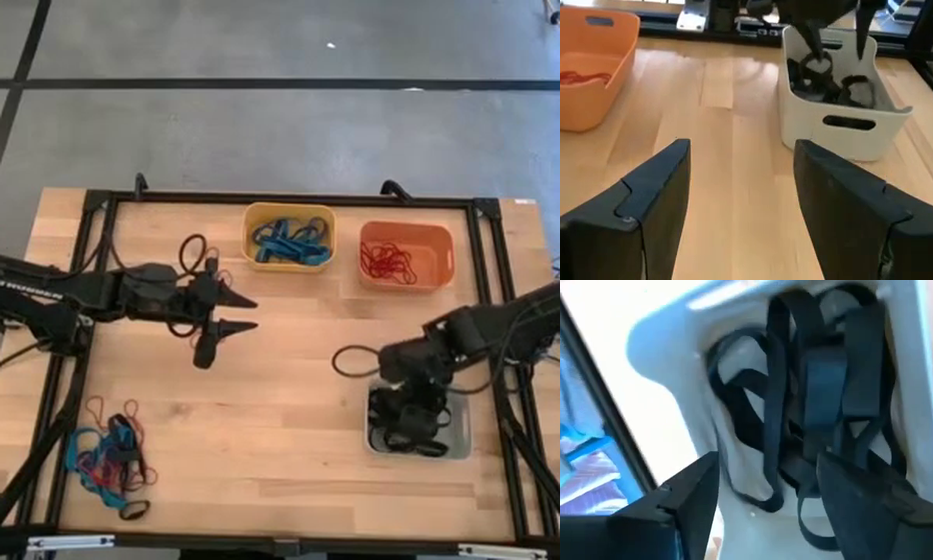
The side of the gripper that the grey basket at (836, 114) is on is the right.
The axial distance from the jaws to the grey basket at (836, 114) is 23.8 cm.
